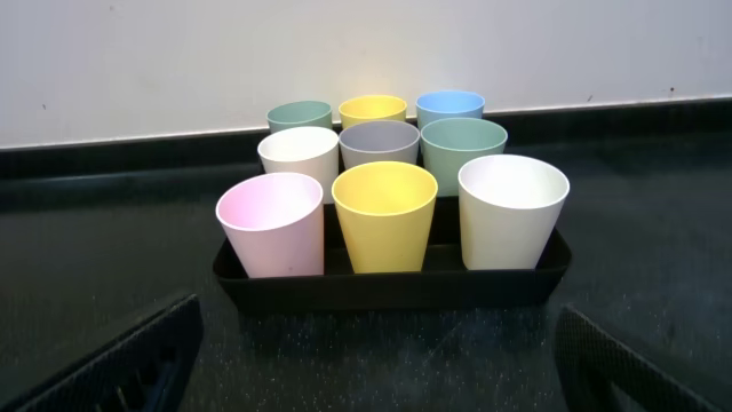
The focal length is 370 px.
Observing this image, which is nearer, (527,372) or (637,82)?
(527,372)

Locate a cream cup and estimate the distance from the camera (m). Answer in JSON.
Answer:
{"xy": [514, 208], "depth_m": 0.226}

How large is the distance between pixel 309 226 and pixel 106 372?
18.9 centimetres

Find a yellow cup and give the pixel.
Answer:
(386, 214)

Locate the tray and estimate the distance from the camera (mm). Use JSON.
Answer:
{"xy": [389, 287], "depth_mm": 263}

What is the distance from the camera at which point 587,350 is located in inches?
3.27

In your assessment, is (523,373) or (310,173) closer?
(523,373)

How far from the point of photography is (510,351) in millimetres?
245

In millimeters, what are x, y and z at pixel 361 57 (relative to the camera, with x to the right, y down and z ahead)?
(5, -177, 439)

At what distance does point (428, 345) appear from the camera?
0.255m

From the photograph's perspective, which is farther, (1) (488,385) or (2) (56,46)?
(2) (56,46)

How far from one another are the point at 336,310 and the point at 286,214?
0.275ft

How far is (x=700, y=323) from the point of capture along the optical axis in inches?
9.97

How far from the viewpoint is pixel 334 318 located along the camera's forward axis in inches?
11.04

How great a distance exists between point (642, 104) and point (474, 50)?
22.6 cm

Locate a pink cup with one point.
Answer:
(271, 223)

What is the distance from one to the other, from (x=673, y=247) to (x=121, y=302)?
47.5cm

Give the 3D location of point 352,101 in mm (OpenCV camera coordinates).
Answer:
(-6, -119, 416)

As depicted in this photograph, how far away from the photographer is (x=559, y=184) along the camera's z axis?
24.3 cm

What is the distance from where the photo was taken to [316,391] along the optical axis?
23.2 cm

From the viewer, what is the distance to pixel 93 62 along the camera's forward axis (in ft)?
1.484
